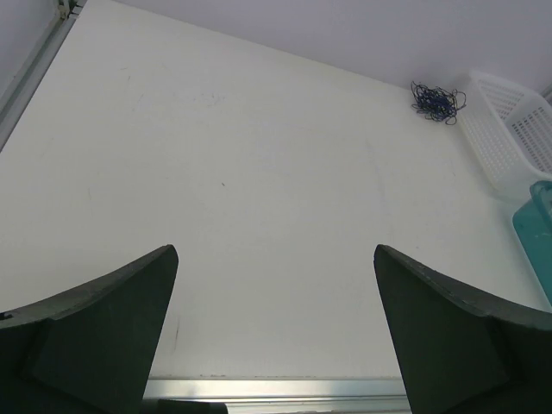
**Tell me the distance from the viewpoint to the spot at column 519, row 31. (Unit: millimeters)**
I'd say 739 mm.

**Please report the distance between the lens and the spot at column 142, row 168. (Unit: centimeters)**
It's 49.8 cm away.

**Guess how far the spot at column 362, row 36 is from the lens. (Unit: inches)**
Roughly 30.1 in.

